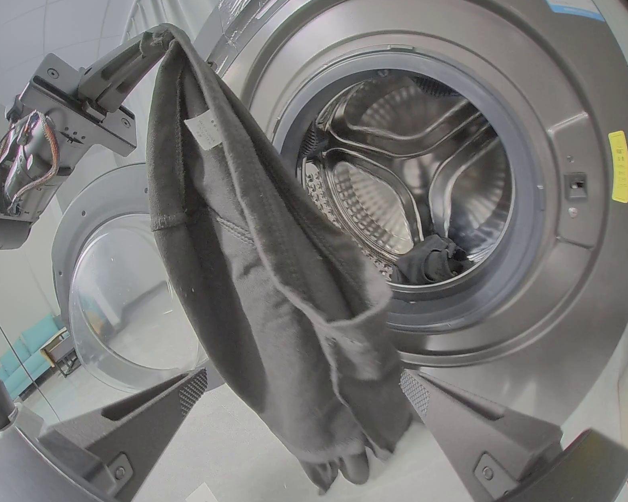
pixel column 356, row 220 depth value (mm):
579
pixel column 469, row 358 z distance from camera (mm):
214
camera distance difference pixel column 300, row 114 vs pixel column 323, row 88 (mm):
33
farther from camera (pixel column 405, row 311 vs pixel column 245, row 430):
pixel column 245, row 430
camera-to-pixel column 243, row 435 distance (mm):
434
